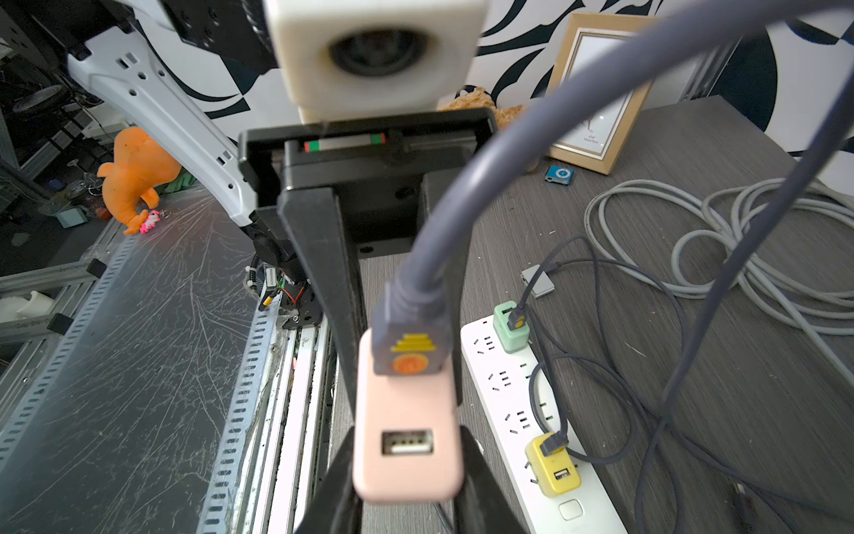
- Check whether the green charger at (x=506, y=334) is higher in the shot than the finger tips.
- yes
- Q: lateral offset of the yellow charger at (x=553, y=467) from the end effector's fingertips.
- 0.119 m to the right
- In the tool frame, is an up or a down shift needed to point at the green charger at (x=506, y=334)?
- down
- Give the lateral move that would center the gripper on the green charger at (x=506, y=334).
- 0.101 m to the right
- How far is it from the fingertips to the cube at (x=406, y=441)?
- 0.028 m
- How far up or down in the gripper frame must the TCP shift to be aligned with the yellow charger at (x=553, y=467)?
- 0.163 m down
